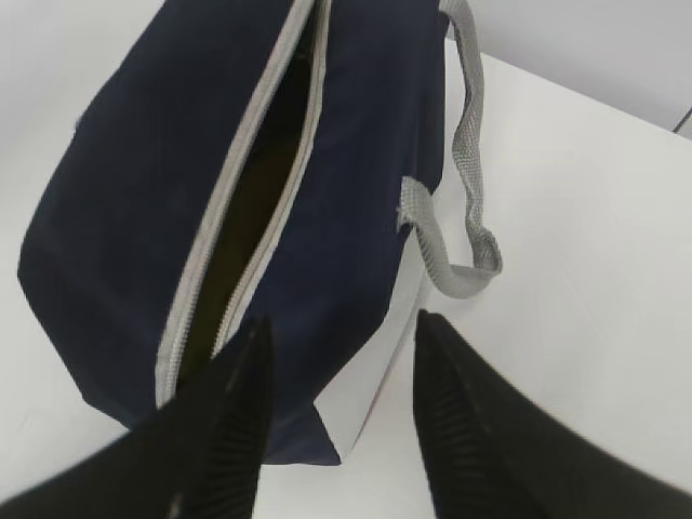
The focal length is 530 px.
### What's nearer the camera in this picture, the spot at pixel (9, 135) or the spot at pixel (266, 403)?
The spot at pixel (266, 403)

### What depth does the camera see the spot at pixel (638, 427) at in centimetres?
33.6cm

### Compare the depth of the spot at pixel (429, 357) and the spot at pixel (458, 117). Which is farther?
The spot at pixel (458, 117)

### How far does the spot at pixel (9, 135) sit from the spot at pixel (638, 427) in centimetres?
51.4cm

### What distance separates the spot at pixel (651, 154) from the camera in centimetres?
44.7cm

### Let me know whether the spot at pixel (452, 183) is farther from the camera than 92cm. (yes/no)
No

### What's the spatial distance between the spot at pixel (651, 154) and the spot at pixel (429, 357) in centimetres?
42.9cm

